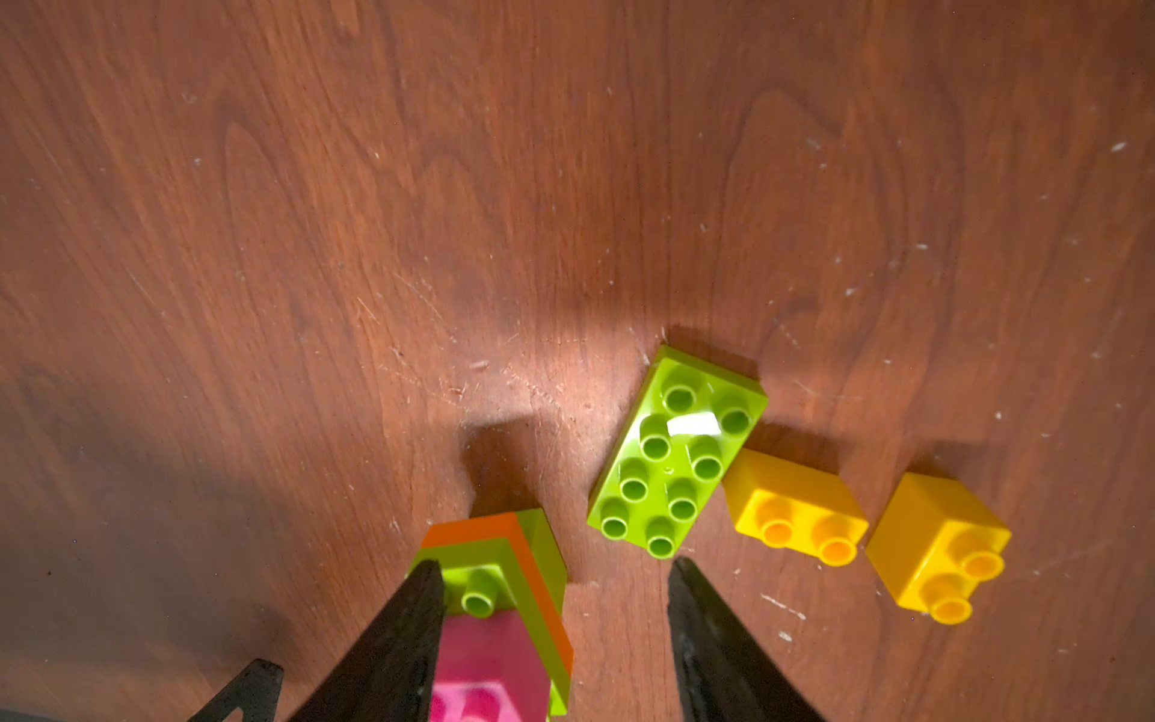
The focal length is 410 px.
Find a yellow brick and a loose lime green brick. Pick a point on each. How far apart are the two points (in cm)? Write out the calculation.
Yellow brick: pixel (796, 506), depth ≈ 11.2 cm
Loose lime green brick: pixel (678, 450), depth ≈ 11.9 cm
Offset in the image plane ≈ 3.4 cm
Depth offset = 11.9 − 11.2 = 0.7 cm
Distance = √(offset in the image plane² + depth offset²) = √(3.4² + 0.7²) = 3.5 cm
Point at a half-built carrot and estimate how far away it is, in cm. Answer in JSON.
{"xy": [493, 550], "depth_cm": 11.9}
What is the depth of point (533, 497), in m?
0.15
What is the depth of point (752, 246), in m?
0.11
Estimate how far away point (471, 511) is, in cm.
15.7
